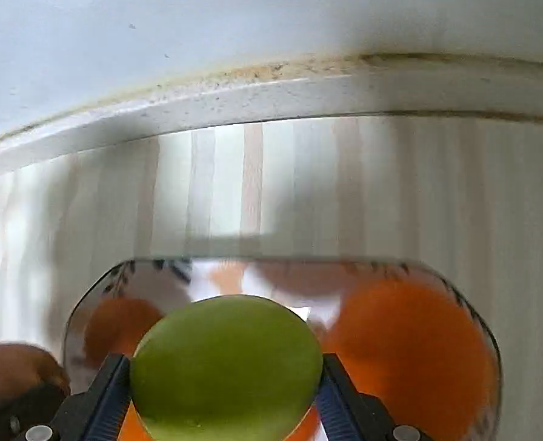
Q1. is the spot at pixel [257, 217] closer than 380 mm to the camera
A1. Yes

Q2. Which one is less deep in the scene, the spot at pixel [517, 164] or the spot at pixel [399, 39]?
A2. spot at pixel [399, 39]

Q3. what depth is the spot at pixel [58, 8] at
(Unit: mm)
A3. 137

